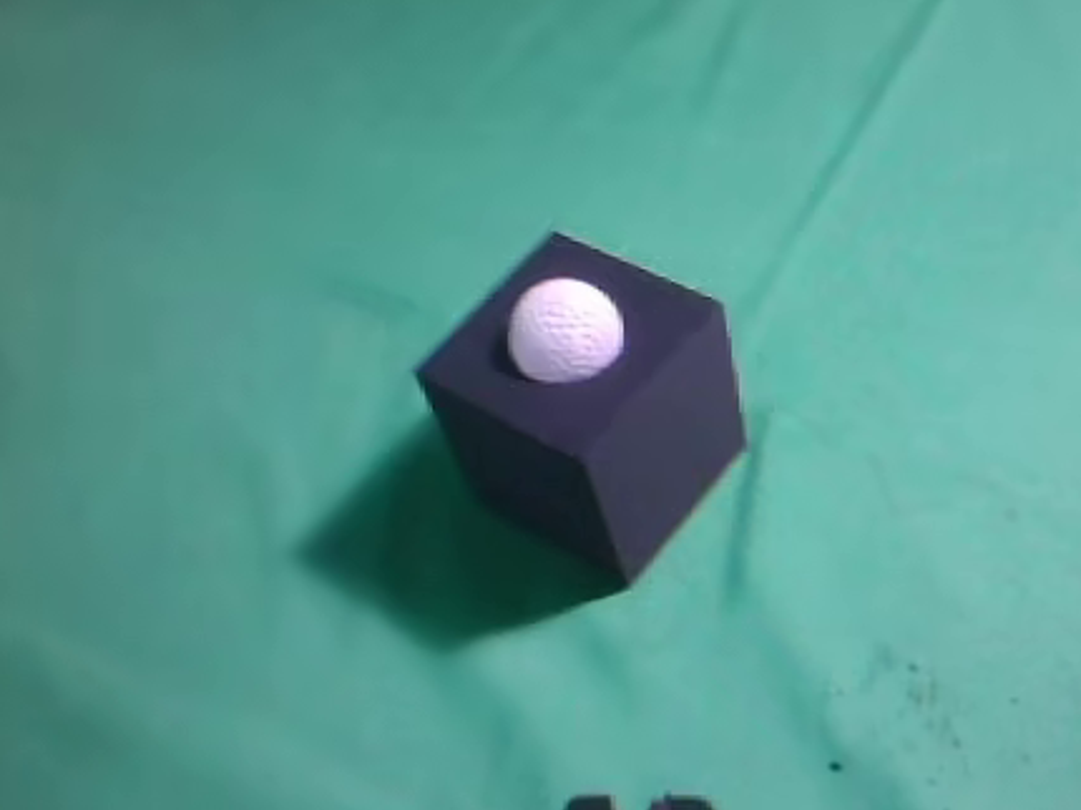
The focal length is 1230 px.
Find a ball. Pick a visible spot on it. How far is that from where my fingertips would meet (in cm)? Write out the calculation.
Where the fingertips would meet: pixel (624, 786), depth: about 12.1 cm
Ball: pixel (566, 325), depth: about 42.3 cm
Ahead = object depth - fingertip depth = 42.3 - 12.1 = 30.2 cm
Right of the fingertips: about -2.3 cm
Down from the fingertips: about -9.5 cm
Total distance = sqrt(ahead^2 + right^2 + down^2) = sqrt(30.2^2 + (-2.3)^2 + (-9.5)^2) = 31.7 cm
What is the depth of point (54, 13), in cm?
81.3
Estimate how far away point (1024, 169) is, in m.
0.557
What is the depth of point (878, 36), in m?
0.631
